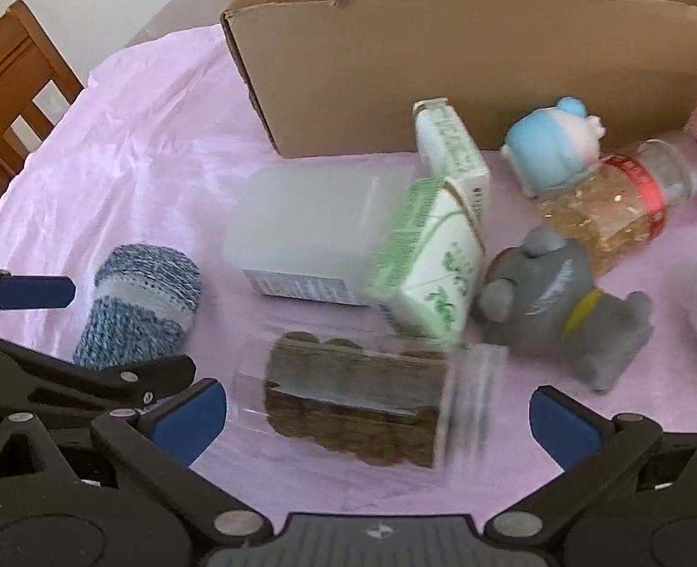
Operator: Along the viewing direction, how far away is the cardboard box @ 491,51?
Robot: 19.6 cm
Operator: What is the depth value of the green-and-white carton @ 434,273?
Robot: 16.7 cm
Operator: Less than 30 cm from the camera: is that where the grey toy @ 560,312 is?
Robot: yes
Operator: Given the spot at pixel 109,316 and the spot at pixel 82,68, return the one farther from the camera.
Robot: the spot at pixel 82,68
Operator: the spot at pixel 586,93 further from lens than the spot at pixel 371,303
Robot: yes
Operator: The spot at pixel 464,152 and the spot at pixel 143,152: which of them is farther from the lens?
Robot: the spot at pixel 143,152
Operator: What's the depth of the spot at pixel 602,179 in this frame?
Robot: 17.6 cm
